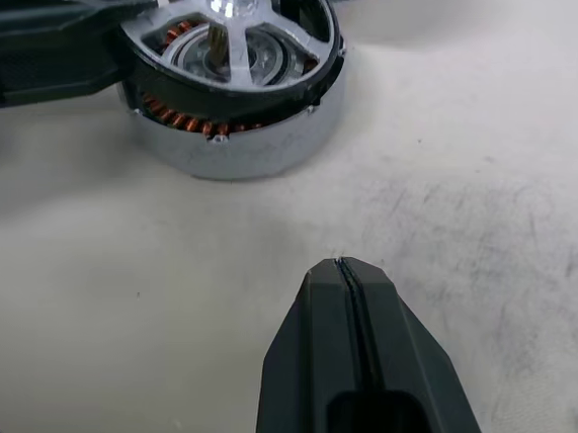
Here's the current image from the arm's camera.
Input: What's the camera depth reading for pixel (x=450, y=240) in m? Answer in a sentence.
Output: Pixel (x=450, y=240) sits about 0.147 m away.
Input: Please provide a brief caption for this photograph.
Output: A dark gripper points toward a round motor component resting on a pale, scuffed surface.
Input: Which lies at a shorter distance from the camera: the motor housing at pixel (x=239, y=146) or pixel (x=83, y=8)? Answer in a sentence.
Output: Pretty sure it's pixel (x=83, y=8).
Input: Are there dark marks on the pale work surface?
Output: Yes, dark scuff marks are visible on the pale surface.
Input: Please compute the straight-line distance between the motor housing at pixel (x=239, y=146) and pixel (x=450, y=240). (Unit: m) Answer in a sentence.
Output: That's roughly 0.085 m.
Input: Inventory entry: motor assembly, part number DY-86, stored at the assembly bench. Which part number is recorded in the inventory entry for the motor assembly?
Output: The recorded part number is DY-86.
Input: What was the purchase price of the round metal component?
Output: The purchase price cannot be determined from the photograph.
Input: Of the two, pixel (x=332, y=314) and pixel (x=499, y=282), which is closest to the camera? Answer in a sentence.
Output: That's pixel (x=332, y=314).
